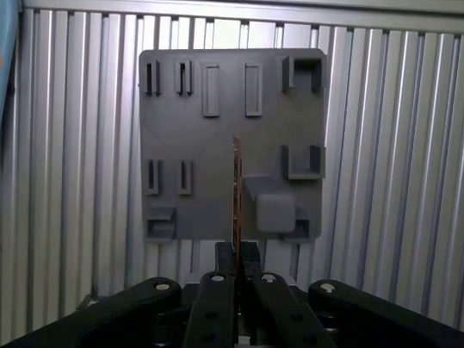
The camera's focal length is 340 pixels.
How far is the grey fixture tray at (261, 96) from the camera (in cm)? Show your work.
Real span ≈ 20.4 cm
Opposite edges: (141, 146), (323, 146)
Span in pixels = 323 - 141 = 182 px
Depth = focal length · real span / span in pixels = 340 · 20.4 / 182 = 38.1 cm
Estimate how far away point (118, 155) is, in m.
0.39
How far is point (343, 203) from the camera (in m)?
0.39
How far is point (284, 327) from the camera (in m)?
0.09
